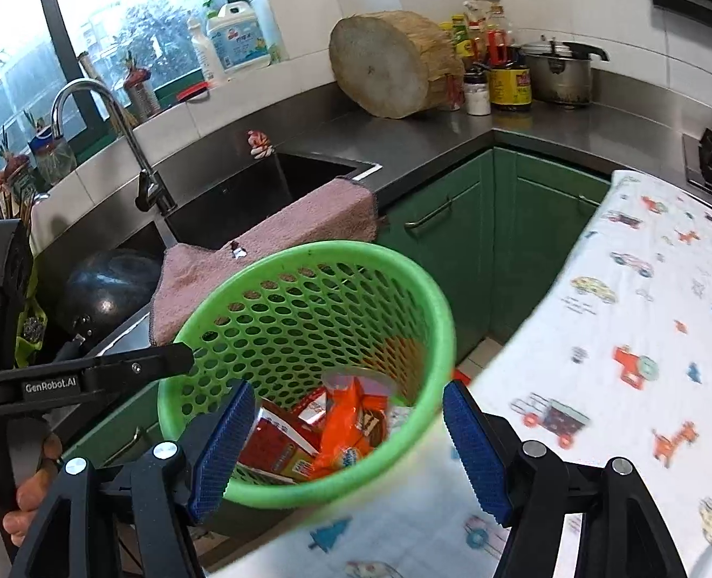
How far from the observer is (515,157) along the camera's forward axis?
2.037 ft

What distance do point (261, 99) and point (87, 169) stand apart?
501 millimetres

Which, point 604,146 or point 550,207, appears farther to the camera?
point 550,207

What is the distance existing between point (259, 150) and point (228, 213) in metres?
0.179

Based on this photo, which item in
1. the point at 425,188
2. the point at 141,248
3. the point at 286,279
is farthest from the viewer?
the point at 141,248

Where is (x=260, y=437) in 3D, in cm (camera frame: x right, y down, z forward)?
(-8.5, 13.3, 26.8)

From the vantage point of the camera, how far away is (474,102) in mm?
683

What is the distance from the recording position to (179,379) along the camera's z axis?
0.281 meters

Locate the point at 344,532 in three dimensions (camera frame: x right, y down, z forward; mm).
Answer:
(-6, 147, 161)

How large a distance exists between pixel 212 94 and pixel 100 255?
0.500m

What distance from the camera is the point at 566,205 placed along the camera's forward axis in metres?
0.583

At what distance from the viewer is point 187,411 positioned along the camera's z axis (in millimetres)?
273

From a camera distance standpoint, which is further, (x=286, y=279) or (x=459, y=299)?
(x=459, y=299)

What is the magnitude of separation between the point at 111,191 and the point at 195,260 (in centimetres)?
44.7

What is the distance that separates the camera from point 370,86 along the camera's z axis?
76.1 cm

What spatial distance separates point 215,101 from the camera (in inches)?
28.09

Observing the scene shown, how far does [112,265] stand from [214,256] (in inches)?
9.87

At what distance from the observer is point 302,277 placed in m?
0.379

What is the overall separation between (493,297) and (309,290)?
2.394 feet

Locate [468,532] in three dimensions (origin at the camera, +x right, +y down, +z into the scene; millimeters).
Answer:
(66, 139, 145)

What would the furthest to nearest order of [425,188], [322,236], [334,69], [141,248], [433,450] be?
[334,69] > [141,248] > [425,188] > [322,236] > [433,450]

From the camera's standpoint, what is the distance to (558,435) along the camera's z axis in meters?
0.171

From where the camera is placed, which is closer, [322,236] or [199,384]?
[199,384]
